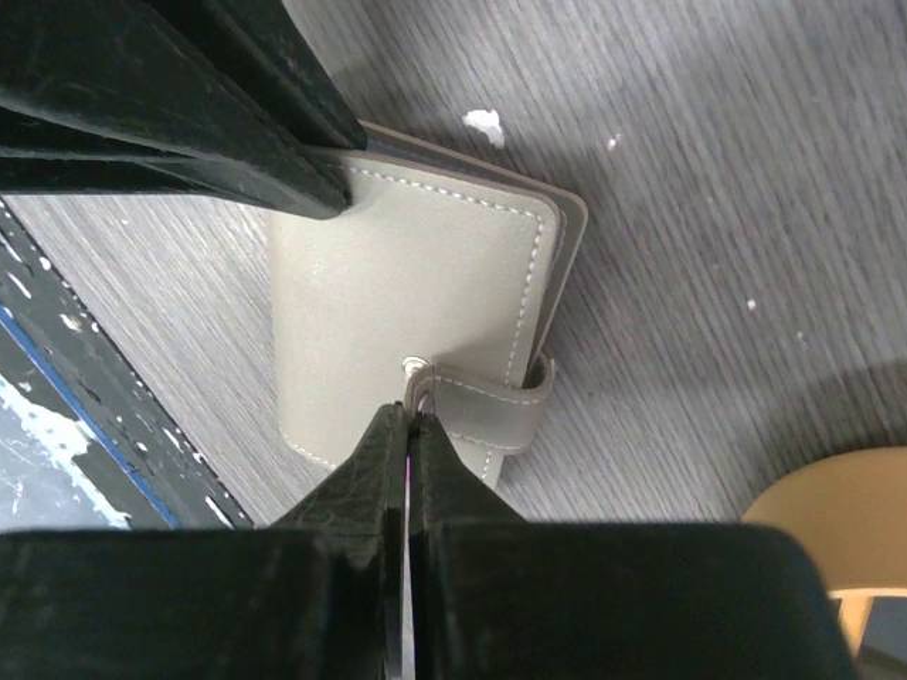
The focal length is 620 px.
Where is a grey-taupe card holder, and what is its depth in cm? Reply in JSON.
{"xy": [418, 282], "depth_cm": 14.0}
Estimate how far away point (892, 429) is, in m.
0.13
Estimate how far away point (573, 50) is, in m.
0.12
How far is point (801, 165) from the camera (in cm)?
11.0
